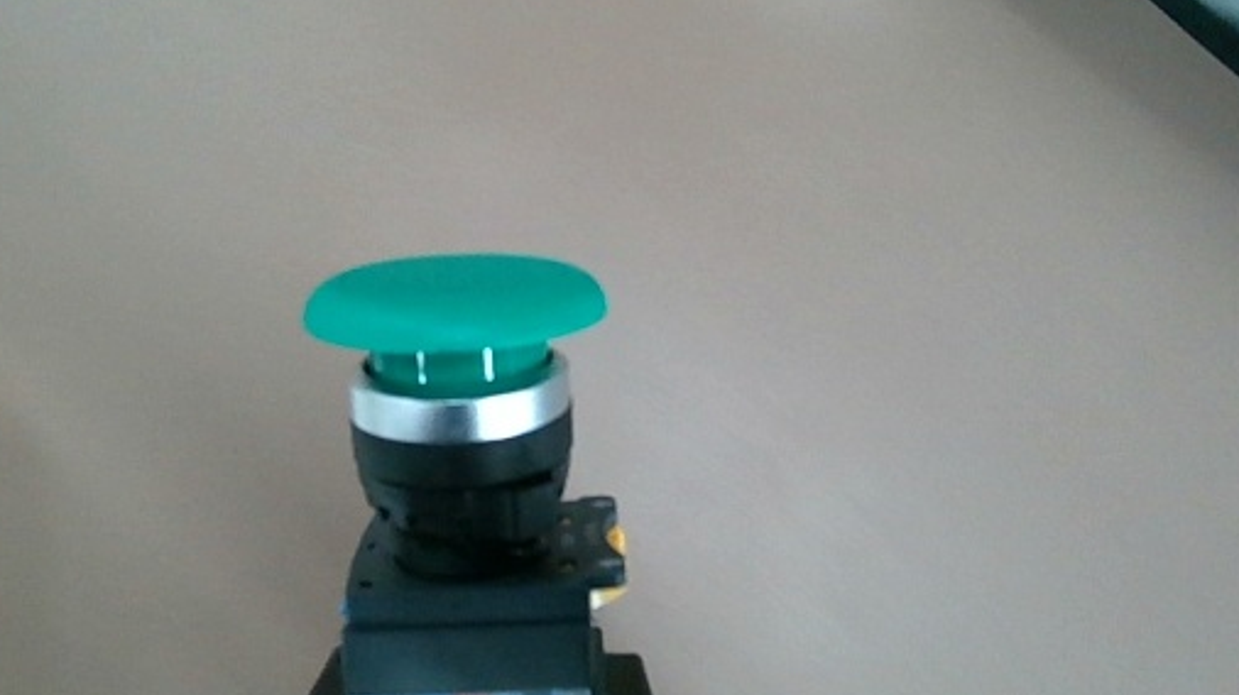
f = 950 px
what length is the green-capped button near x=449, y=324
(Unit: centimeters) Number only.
3.6
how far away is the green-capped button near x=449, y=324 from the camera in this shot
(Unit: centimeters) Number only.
11.4
